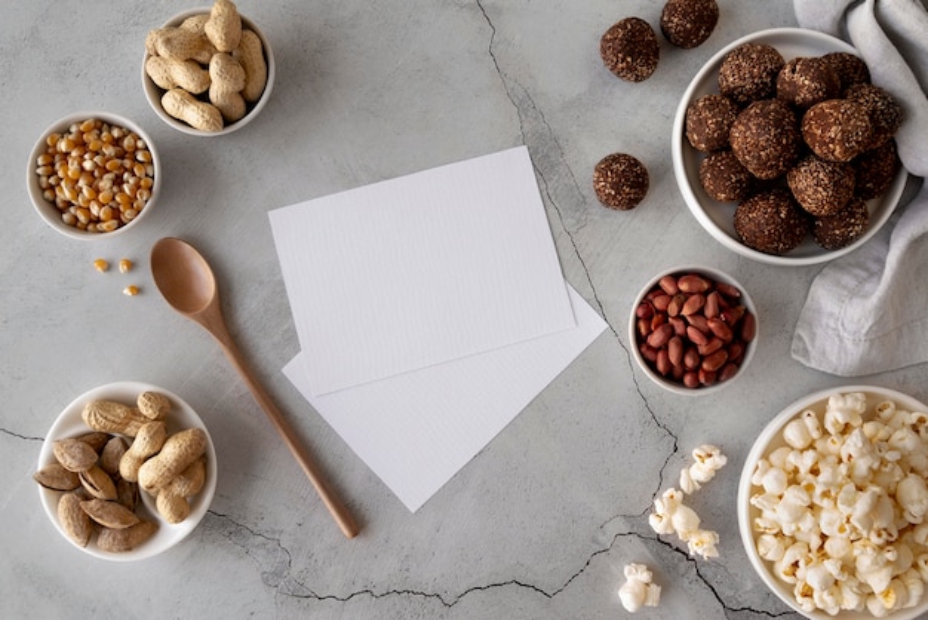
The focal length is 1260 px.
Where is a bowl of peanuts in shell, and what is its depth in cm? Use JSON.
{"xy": [126, 470], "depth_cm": 78.8}
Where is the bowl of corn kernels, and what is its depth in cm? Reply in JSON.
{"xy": [94, 175], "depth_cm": 80.5}
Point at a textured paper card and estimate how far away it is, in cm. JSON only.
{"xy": [443, 407], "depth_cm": 82.8}
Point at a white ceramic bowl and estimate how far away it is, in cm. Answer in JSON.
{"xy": [725, 212], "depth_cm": 81.2}
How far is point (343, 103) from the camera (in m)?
0.839
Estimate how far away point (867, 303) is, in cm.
79.9
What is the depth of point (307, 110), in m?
0.839
